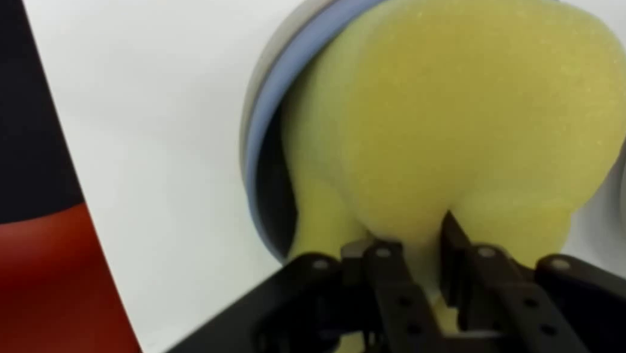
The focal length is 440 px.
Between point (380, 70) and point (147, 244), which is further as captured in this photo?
point (147, 244)

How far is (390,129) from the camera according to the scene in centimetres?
13.0

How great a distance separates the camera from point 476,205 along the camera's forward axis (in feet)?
0.483

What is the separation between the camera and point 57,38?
0.238m

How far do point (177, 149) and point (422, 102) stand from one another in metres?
0.180

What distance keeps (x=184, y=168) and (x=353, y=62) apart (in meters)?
0.176

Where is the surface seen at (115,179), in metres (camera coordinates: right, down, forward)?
(-0.119, 0.002, 0.271)

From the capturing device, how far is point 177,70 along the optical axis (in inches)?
9.89

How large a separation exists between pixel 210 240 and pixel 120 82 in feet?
0.365

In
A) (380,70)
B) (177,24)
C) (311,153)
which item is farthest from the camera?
(177,24)

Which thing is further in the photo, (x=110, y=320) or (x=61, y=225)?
(x=61, y=225)

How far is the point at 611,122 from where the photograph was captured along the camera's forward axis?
138mm

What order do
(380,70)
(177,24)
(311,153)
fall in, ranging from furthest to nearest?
(177,24)
(311,153)
(380,70)

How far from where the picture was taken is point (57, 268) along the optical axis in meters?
0.578

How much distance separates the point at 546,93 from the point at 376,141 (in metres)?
0.055

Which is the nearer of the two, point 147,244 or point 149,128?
point 149,128

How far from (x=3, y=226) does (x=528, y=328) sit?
69.3cm

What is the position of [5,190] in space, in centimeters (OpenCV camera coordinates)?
(-39.5, 1.8, 58.5)

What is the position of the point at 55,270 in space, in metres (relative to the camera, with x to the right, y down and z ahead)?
(-0.329, 0.121, 0.577)

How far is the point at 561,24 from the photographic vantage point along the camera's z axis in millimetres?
127

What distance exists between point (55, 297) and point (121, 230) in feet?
1.052

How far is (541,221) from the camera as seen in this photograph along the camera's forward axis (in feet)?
0.497

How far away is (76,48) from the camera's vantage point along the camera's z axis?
24.1cm
